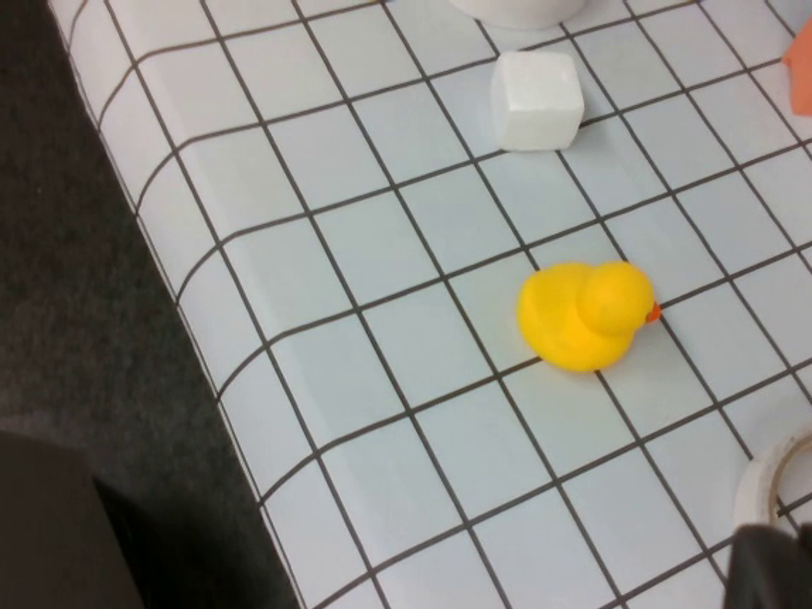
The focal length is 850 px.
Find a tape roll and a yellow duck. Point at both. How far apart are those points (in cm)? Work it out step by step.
Tape roll: pixel (758, 487), depth: about 32.6 cm
Yellow duck: pixel (583, 312), depth: about 34.8 cm
Difference in the image plane: about 9.2 cm
Depth difference = 34.8 - 32.6 = 2.2 cm
Total distance = sqrt(difference in the image plane^2 + depth difference^2) = sqrt(9.2^2 + 2.2^2) = 9.5 cm
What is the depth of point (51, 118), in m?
1.173
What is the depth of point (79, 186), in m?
1.140
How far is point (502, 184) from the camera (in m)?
0.397
